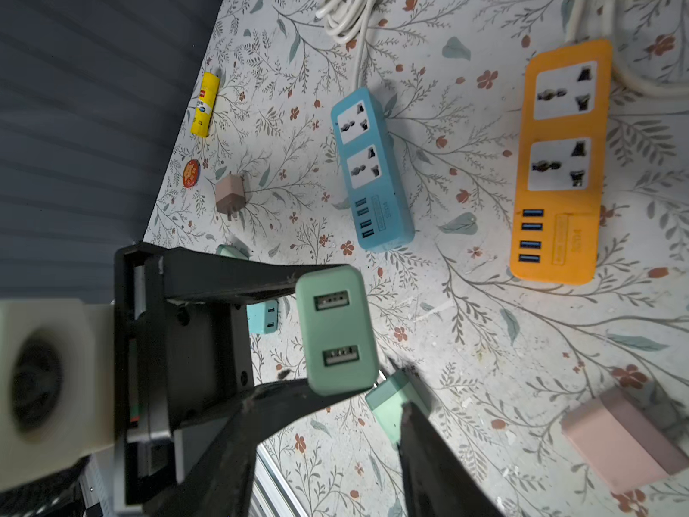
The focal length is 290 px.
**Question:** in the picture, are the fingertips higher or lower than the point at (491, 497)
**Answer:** Higher.

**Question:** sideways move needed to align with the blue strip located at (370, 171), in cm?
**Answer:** Right: 4.5 cm.

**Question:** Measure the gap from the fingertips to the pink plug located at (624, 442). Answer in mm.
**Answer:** Approx. 210 mm.

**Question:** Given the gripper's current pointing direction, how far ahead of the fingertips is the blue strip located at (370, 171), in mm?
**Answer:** Approx. 232 mm.

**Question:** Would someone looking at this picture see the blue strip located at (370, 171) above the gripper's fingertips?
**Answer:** Yes.

